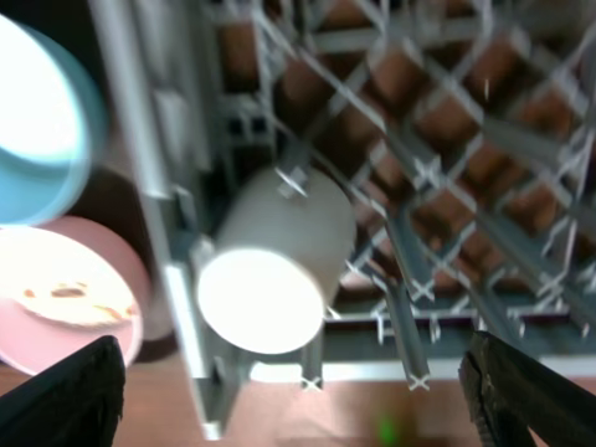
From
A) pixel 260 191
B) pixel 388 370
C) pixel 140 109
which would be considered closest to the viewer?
pixel 140 109

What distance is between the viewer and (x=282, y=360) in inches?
11.07

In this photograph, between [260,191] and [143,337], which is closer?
[260,191]

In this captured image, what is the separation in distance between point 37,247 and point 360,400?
0.27 metres

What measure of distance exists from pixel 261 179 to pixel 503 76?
0.478 feet

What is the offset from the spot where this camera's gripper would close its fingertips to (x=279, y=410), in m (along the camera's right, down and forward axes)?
(-0.013, 0.125, 0.248)

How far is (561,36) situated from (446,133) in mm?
72

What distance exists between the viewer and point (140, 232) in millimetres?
277

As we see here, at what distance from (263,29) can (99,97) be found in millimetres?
109

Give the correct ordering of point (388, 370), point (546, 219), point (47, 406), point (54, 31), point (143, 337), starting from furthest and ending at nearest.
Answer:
1. point (143, 337)
2. point (388, 370)
3. point (546, 219)
4. point (54, 31)
5. point (47, 406)

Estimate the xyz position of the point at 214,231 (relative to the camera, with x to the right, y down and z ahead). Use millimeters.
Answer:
(-44, 4, 210)

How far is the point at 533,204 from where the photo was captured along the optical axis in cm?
25.1

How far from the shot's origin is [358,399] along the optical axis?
1.087 feet

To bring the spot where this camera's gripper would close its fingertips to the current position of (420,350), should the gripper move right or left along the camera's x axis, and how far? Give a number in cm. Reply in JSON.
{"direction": "right", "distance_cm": 6.8}

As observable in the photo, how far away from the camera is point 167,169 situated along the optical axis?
0.533 feet

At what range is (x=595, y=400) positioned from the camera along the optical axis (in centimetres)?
6.4

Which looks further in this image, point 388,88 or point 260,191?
point 388,88

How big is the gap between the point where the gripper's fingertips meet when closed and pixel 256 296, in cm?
7.9

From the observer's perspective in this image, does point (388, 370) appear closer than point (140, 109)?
No

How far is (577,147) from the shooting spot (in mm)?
229

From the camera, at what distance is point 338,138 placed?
0.24m

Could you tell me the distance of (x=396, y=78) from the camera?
0.748 ft

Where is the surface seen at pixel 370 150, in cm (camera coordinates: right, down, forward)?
(4.4, -4.4, 24.5)

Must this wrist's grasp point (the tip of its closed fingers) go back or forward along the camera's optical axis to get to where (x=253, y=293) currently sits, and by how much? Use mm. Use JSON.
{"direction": "forward", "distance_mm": 77}

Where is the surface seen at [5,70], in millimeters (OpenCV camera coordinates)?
(-177, -93, 236)

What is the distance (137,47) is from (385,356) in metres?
0.24

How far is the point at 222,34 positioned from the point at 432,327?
0.752ft
